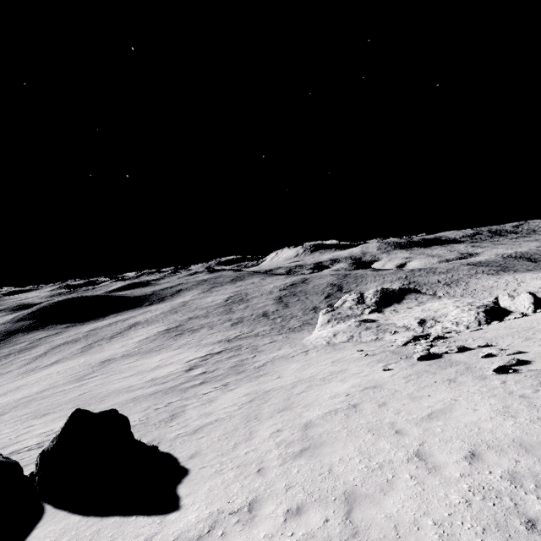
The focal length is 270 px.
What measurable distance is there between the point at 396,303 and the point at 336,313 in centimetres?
971

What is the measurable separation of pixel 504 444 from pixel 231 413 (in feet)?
34.0

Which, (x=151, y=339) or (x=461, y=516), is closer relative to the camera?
(x=461, y=516)

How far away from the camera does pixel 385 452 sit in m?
7.03

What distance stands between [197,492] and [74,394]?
25879mm

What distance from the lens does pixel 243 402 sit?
1436cm

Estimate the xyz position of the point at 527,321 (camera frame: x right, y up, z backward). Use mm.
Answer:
(18583, -3704, -19594)

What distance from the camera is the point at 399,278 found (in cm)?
7994

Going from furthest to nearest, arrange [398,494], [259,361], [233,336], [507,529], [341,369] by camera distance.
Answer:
[233,336] → [259,361] → [341,369] → [398,494] → [507,529]

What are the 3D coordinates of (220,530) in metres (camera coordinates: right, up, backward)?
(-1.04, -5.36, -5.58)

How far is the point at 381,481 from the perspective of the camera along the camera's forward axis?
5.95 meters

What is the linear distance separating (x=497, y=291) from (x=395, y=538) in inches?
2272

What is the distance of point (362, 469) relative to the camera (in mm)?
6535

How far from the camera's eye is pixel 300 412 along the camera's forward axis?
11172mm

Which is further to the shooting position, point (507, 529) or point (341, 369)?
point (341, 369)

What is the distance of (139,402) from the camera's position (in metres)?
18.8

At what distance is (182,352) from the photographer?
39.2m

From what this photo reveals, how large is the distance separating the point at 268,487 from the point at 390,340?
23358 mm

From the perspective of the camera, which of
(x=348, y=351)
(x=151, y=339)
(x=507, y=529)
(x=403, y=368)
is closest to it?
(x=507, y=529)

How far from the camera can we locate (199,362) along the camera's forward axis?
30891mm

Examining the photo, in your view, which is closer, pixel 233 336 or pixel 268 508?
pixel 268 508

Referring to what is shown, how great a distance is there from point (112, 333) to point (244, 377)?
68.1 meters

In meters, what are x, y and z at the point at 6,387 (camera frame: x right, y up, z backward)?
(-45.47, -20.15, -46.56)
